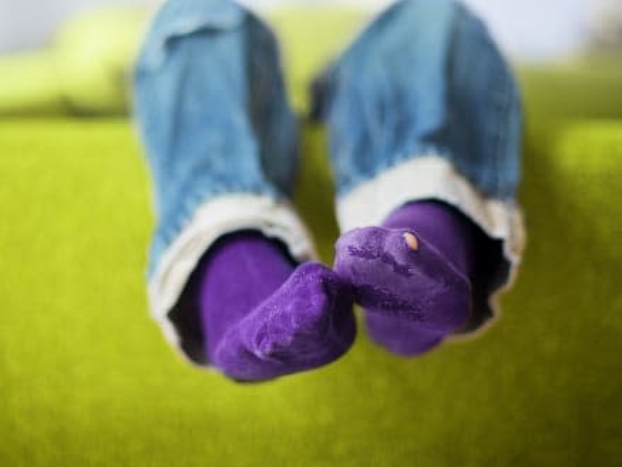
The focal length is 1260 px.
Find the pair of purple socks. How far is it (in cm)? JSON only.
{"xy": [319, 298], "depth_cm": 95.0}
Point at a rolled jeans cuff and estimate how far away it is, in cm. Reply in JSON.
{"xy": [456, 195], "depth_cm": 114.1}
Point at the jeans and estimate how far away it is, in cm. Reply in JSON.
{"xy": [367, 110], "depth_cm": 126.1}
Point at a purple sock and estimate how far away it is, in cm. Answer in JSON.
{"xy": [268, 309], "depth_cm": 98.2}
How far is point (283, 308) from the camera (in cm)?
96.4
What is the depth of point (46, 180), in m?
1.262
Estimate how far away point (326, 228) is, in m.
1.262
